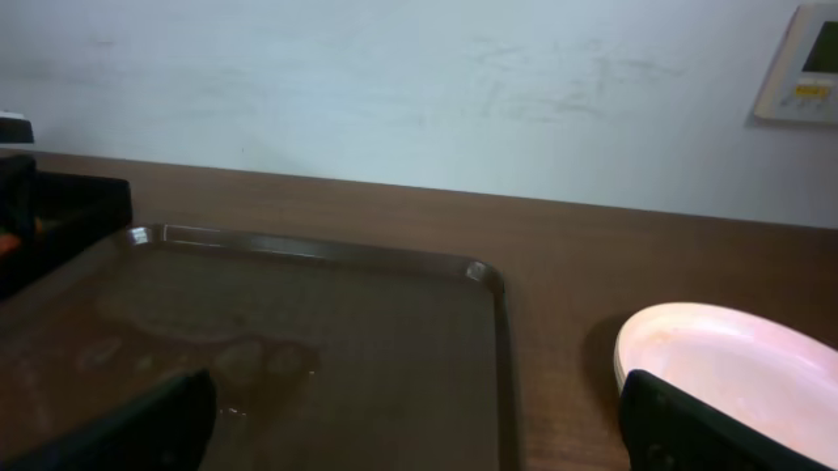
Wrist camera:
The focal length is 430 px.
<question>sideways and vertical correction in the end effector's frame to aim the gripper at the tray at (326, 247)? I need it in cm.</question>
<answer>The alignment correction needed for the tray at (326, 247) in the gripper's own frame is 9.4 centimetres to the left and 12.6 centimetres down.</answer>
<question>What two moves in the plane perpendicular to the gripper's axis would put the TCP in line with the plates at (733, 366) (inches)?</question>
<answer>Move 9.7 inches to the right and 6.2 inches down.</answer>
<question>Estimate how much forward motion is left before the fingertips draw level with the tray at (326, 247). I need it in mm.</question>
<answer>324 millimetres.</answer>
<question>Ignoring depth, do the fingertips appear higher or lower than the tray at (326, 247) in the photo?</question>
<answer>In the photo, the fingertips appear lower than the tray at (326, 247).</answer>
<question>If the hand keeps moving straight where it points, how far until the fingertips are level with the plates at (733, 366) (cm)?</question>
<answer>That'd be 18.4 centimetres.</answer>
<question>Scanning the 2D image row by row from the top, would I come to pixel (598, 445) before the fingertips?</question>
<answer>No.</answer>
